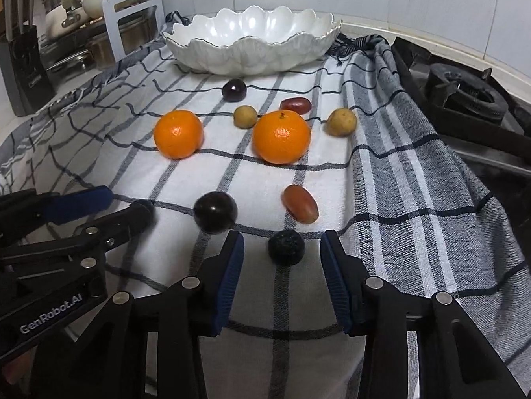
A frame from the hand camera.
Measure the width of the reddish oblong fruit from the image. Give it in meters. Roughly 0.019 meters.
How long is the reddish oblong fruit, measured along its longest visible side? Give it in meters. Roughly 0.030 meters.
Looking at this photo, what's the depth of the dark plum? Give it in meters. Roughly 0.141 meters.
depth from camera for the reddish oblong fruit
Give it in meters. Roughly 0.155 meters.
